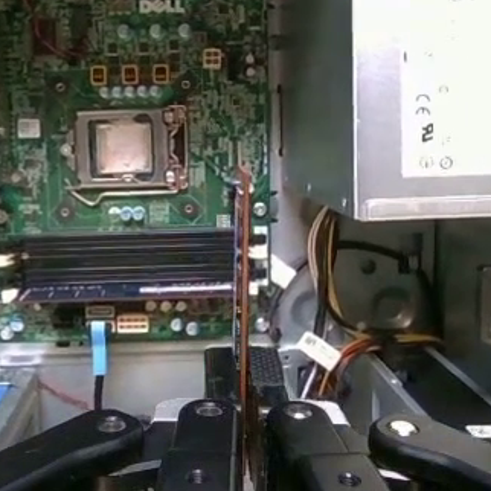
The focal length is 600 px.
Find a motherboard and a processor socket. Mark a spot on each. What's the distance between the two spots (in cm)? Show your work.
Motherboard: pixel (63, 121), depth ≈ 36.3 cm
Processor socket: pixel (127, 148), depth ≈ 36.0 cm
Gap across the image ≈ 4.2 cm
Depth gap = 36.3 − 36.0 = 0.3 cm
Total distance = √(gap across the image² + depth gap²) = √(4.2² + 0.3²) = 4.2 cm
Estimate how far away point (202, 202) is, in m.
0.37
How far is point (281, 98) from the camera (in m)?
0.37
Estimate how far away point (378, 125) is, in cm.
22.5
